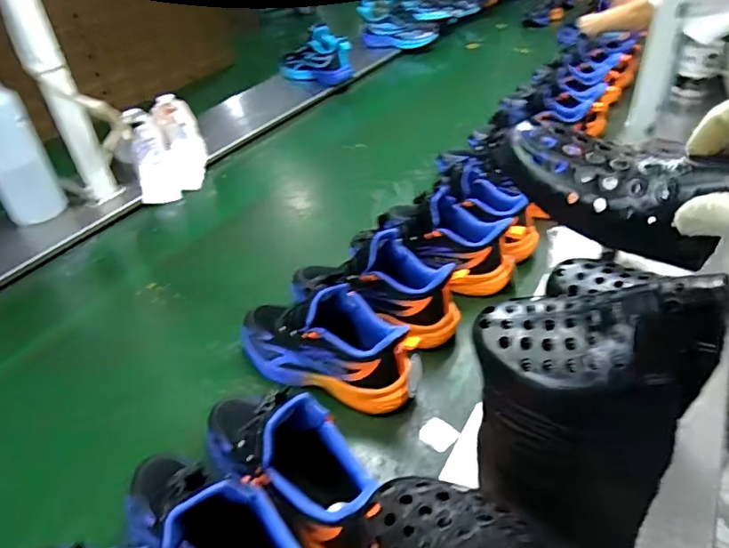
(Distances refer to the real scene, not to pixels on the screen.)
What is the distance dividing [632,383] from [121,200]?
3.451 feet

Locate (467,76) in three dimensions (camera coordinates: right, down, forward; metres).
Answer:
(0.361, -0.696, 1.839)

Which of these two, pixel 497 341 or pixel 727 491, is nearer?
pixel 497 341

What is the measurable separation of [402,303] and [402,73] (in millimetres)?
1408

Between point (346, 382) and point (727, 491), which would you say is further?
point (727, 491)

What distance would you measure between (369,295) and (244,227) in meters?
0.67

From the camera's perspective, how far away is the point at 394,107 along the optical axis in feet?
5.29

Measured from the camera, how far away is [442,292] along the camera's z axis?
665mm

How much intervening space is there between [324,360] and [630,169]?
411 mm

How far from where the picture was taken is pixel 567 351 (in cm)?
36.2

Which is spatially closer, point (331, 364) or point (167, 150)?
point (331, 364)

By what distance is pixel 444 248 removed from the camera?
0.77 m

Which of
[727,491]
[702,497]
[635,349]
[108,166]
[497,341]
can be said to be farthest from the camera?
[108,166]

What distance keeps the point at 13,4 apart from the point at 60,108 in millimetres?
181

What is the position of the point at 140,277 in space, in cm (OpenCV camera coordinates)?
(-47.8, 0.7, 111.2)

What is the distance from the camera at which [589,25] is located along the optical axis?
1.46 meters

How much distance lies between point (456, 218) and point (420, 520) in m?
0.55

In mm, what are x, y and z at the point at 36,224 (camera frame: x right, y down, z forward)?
(-648, -97, 1031)

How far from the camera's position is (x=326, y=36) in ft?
5.07

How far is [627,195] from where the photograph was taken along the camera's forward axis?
0.963ft

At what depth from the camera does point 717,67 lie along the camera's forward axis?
1.32m

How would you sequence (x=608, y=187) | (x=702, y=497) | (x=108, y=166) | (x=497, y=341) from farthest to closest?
(x=108, y=166), (x=702, y=497), (x=497, y=341), (x=608, y=187)

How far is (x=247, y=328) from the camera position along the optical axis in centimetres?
70.0
